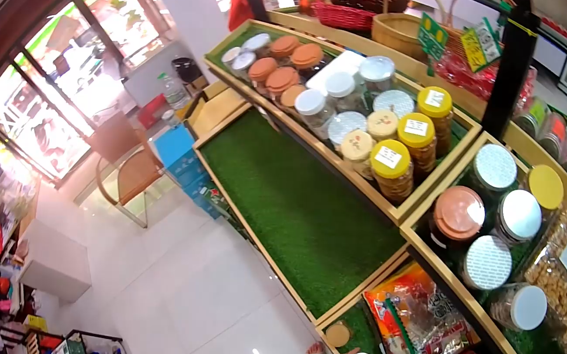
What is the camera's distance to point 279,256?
1.022m

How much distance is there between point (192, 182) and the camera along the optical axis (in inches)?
65.05

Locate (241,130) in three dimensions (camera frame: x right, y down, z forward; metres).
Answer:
(-0.232, -0.267, 1.480)

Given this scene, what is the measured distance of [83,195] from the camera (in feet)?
8.416

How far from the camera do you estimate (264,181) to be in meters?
1.216

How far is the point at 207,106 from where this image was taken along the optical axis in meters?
1.882

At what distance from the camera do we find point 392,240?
0.865m

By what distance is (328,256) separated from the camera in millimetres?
945

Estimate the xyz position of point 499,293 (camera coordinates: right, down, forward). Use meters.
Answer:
(0.428, 0.207, 0.359)

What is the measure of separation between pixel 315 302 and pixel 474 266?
0.643 metres

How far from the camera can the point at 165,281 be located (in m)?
1.762

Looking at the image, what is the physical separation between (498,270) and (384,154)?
0.993 ft

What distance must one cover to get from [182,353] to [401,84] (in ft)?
6.466

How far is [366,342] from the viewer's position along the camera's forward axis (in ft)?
2.400

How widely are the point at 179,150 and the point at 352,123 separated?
4.031 ft

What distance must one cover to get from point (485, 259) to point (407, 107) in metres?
0.365

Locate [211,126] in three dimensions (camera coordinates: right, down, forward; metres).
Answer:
(-0.467, -0.341, 1.693)

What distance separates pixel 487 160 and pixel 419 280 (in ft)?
1.444
